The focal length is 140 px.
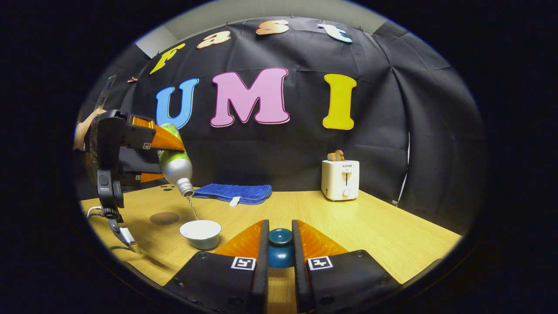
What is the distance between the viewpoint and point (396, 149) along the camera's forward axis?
468 mm

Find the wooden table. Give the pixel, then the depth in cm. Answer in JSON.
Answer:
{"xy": [370, 226], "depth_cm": 23.9}

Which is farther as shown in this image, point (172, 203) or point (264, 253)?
point (172, 203)

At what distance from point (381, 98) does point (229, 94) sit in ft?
2.35

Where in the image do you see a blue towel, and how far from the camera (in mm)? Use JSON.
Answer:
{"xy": [233, 192], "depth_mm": 564}

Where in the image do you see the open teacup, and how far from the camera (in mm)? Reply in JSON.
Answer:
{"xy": [201, 233], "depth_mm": 190}

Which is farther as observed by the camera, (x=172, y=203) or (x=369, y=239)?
(x=172, y=203)

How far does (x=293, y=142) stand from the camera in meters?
0.61

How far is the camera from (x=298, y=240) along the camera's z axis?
0.10 m

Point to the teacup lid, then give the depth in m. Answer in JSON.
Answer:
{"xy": [280, 247], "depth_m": 0.096}

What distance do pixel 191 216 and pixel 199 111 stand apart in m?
0.55

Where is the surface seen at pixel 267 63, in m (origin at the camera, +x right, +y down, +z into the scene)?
(-0.062, -0.532, 0.523)

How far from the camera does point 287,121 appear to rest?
0.59 m

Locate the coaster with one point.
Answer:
(164, 217)

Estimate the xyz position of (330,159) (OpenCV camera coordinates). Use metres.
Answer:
(0.210, -0.007, 0.550)

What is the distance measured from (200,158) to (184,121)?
0.24m

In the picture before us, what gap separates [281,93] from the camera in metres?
0.55

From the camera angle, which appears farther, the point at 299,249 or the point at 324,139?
the point at 324,139

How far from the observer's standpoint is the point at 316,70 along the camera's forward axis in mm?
506

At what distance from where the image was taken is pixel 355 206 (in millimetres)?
381

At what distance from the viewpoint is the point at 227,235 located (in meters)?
0.25

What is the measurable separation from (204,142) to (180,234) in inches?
20.61
